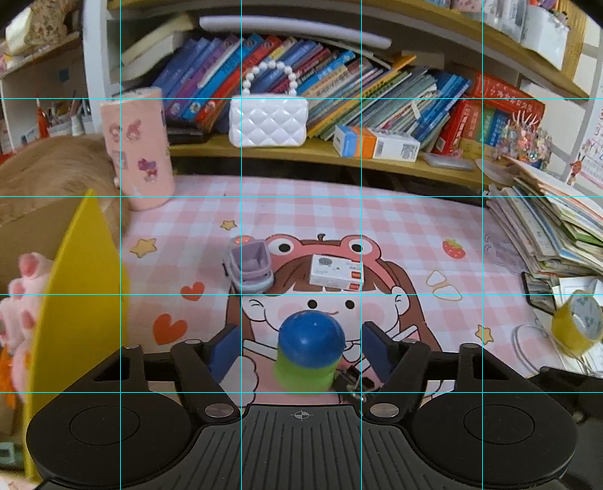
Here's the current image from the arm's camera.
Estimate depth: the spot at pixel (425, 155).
0.465 meters

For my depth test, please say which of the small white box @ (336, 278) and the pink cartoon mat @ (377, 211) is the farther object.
The pink cartoon mat

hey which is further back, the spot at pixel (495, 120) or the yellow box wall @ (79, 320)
The spot at pixel (495, 120)

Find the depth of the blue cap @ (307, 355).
0.157 meters

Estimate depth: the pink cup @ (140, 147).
0.289 meters

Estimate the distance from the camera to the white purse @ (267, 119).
0.392 meters

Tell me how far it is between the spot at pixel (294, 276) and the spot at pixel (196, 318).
0.107 meters

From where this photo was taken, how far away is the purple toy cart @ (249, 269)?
0.249 meters

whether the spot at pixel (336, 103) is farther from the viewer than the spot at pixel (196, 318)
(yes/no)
Yes

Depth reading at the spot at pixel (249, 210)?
0.368 meters

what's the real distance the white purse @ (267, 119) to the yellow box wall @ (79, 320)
0.374 meters

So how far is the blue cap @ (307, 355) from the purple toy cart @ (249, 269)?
0.115 meters

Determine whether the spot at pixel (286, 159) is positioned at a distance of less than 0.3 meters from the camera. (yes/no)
No

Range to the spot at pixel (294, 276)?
0.290 meters

